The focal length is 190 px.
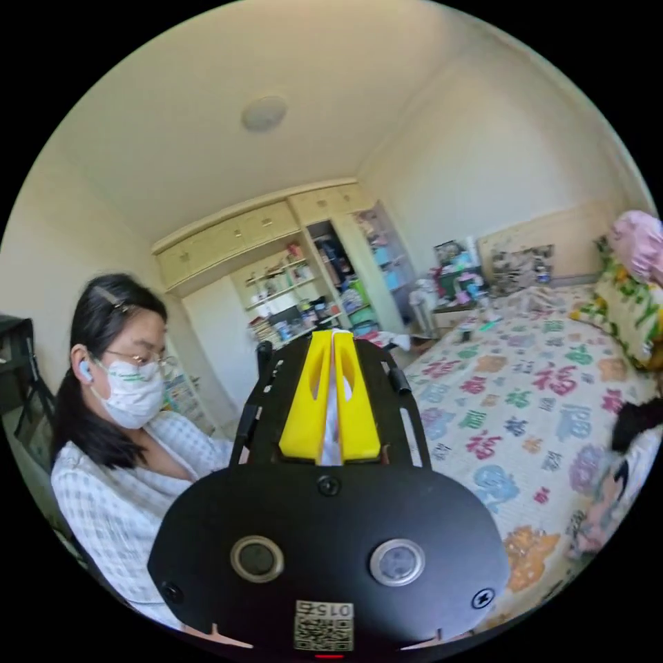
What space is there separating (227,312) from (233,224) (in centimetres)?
139.0

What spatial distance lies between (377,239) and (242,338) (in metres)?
2.735

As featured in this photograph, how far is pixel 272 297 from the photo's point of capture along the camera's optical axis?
9.811ft

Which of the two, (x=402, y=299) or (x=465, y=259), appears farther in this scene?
(x=402, y=299)

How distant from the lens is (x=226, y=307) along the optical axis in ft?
9.583

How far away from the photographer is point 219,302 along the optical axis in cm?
288.9

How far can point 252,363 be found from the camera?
3036 millimetres

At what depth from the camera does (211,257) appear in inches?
90.77

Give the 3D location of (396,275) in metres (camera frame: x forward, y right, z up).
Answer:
(3.054, 1.048, 1.046)

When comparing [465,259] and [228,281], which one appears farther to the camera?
[228,281]

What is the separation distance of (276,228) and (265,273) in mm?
776

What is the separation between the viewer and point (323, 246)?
2744 millimetres

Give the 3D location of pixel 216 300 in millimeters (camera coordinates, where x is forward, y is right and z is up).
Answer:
(2877, -1954, 631)

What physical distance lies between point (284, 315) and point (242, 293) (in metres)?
0.835

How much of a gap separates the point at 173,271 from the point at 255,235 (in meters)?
1.352

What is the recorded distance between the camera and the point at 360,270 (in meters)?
2.736

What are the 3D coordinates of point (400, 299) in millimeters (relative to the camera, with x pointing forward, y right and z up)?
(3161, 1139, 655)

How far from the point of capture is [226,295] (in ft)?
9.527

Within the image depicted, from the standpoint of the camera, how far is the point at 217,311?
289.0cm

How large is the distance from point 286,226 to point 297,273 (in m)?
0.763
